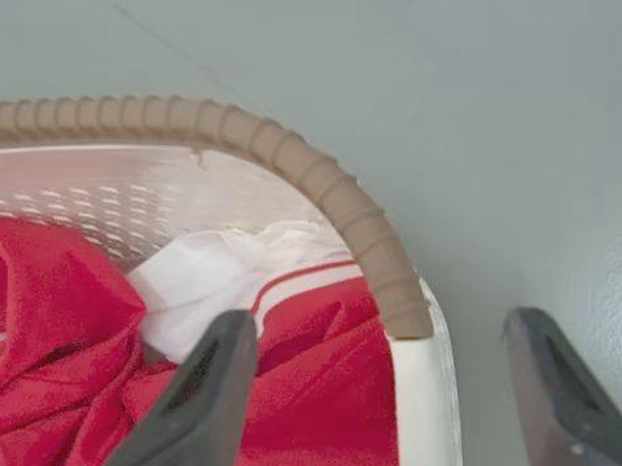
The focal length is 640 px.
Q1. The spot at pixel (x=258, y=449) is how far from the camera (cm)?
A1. about 22.3cm

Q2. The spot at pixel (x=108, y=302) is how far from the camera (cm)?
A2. about 25.4cm

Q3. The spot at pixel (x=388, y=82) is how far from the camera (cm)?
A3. about 28.3cm

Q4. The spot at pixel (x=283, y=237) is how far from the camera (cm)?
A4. about 23.2cm

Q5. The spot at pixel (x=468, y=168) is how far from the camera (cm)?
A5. about 26.3cm

